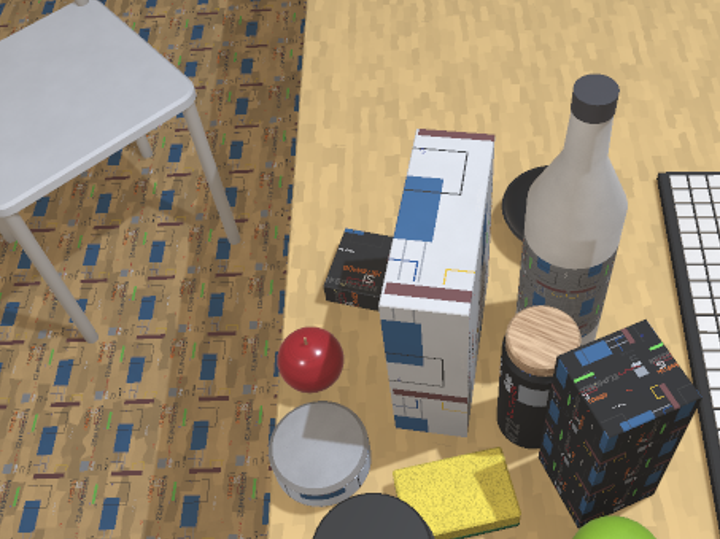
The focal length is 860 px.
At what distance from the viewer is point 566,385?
0.595 meters

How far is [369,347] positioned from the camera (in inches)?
32.10

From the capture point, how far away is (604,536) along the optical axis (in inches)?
24.68

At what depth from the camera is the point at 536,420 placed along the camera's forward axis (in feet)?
2.261

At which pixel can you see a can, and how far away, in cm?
[320,453], 72.0 cm

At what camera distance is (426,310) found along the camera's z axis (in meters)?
0.597

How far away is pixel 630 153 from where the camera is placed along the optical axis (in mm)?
925

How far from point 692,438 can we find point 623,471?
0.471 ft

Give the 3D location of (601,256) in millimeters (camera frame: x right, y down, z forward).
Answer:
(186, -10, 658)

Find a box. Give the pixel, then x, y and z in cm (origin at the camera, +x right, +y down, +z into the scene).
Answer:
[614,422], at (16.7, 10.0, 56.0)

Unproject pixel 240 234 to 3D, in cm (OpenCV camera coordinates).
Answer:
(-27.6, -8.1, 201.2)

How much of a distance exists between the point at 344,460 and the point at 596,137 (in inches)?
13.01

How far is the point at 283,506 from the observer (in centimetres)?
73.3

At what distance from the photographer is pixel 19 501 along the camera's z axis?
1.679 meters

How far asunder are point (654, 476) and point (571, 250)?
189mm

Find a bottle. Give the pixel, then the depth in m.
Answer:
[576,215], 0.625 m
